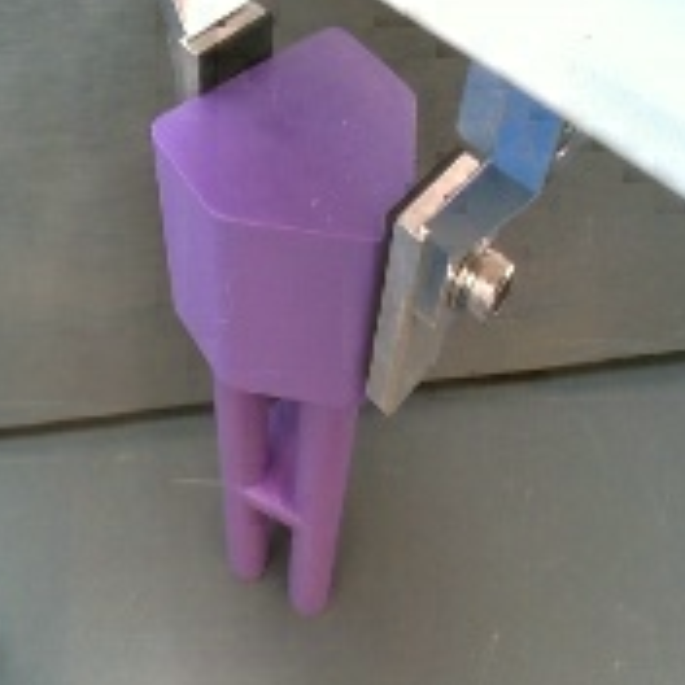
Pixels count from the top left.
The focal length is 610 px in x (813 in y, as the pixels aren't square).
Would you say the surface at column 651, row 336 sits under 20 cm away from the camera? No
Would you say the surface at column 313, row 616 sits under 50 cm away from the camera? Yes
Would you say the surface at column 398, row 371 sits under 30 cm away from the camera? Yes
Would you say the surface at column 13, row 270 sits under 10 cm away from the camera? No
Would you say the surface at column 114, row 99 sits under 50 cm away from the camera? Yes
